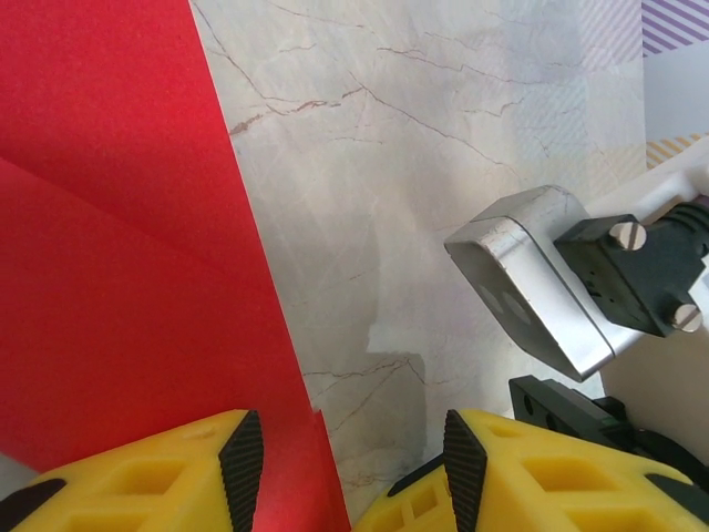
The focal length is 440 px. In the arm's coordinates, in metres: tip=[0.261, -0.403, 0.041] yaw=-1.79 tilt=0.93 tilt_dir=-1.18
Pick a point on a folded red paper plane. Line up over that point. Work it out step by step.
Folded red paper plane: pixel (111, 276)
Going straight down, the gripper lands at: (286, 412)
Offset right in the image ~ -0.040 m
Offset up in the image ~ 0.033 m
Image right, in the arm's axes = (cos(yaw), sin(yaw)) = (cos(-1.79), sin(-1.79)) = (-0.217, -0.976)
Image up, in the arm's axes = (-sin(yaw), cos(yaw)) = (0.976, -0.217)
Move = offset right * image right + offset up * image up = -0.040 * (-0.217, -0.976) + 0.033 * (0.976, -0.217) = (0.041, 0.032) m
Target = tip + move = (0.261, -0.403) + (0.041, 0.032) = (0.302, -0.371) m
Length of the move = sqrt(0.041**2 + 0.032**2) = 0.052 m
Lined up before the move (within 0.02 m)? 0.052 >= 0.02, so no
